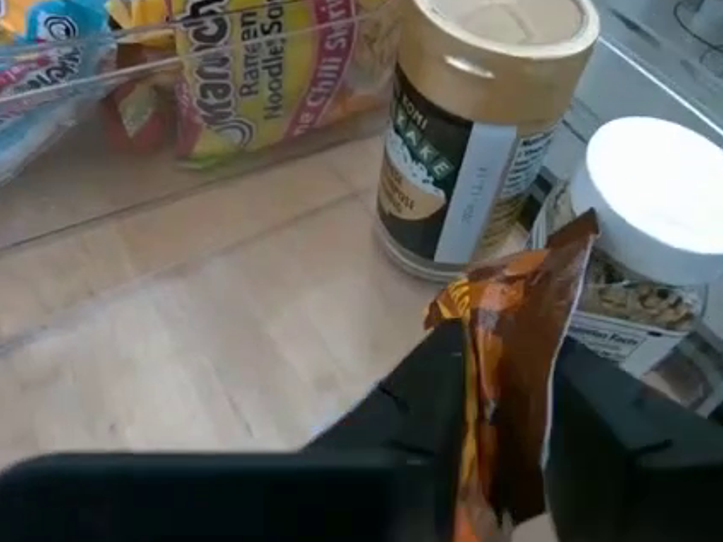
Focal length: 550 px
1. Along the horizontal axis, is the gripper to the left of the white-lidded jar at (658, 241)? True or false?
True.
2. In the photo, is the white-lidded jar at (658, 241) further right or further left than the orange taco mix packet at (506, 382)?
Right.
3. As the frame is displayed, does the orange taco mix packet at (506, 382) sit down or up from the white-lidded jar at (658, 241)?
Down.
